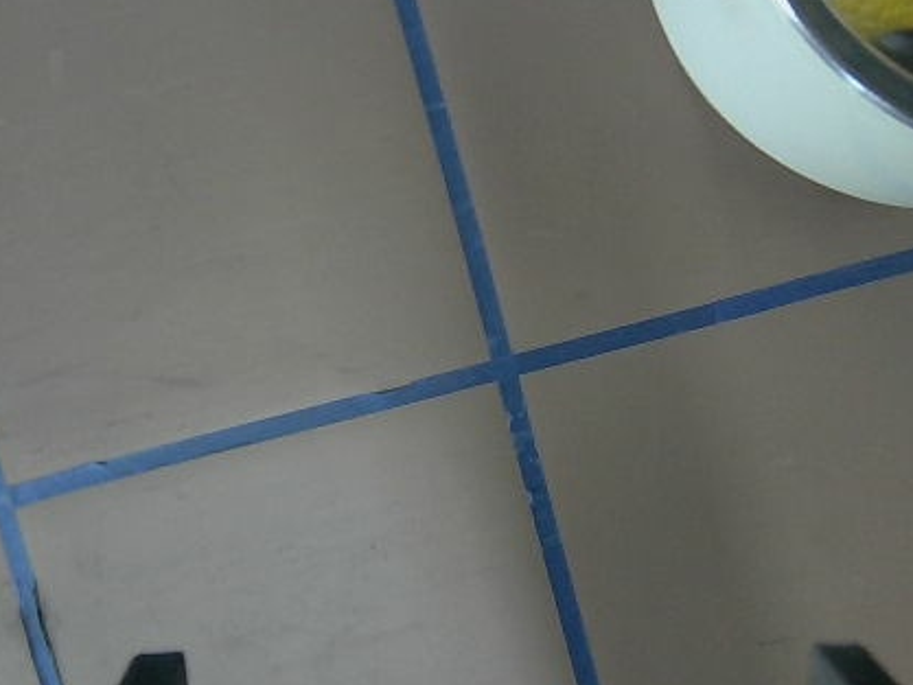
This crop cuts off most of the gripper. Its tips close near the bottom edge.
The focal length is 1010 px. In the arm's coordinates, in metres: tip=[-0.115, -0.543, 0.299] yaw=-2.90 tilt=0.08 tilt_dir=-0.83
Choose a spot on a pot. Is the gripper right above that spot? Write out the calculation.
Pot: pixel (800, 108)
Where the gripper would land: (465, 413)
Offset right in the image ~ 0.118 m
Offset up in the image ~ 0.121 m
Image right, in the arm's axes = (cos(yaw), sin(yaw)) = (cos(-2.90), sin(-2.90)) = (-0.971, -0.239)
Image up, in the arm's axes = (-sin(yaw), cos(yaw)) = (0.239, -0.971)
Move = offset right * image right + offset up * image up = 0.118 * (-0.971, -0.239) + 0.121 * (0.239, -0.971) = (-0.086, -0.146) m
Goal = tip + move = (-0.115, -0.543) + (-0.086, -0.146) = (-0.201, -0.689) m
Distance to move = sqrt((-0.086)**2 + (-0.146)**2) = 0.169 m
Lined up (within 0.02 m)? 0.169 >= 0.02, so no
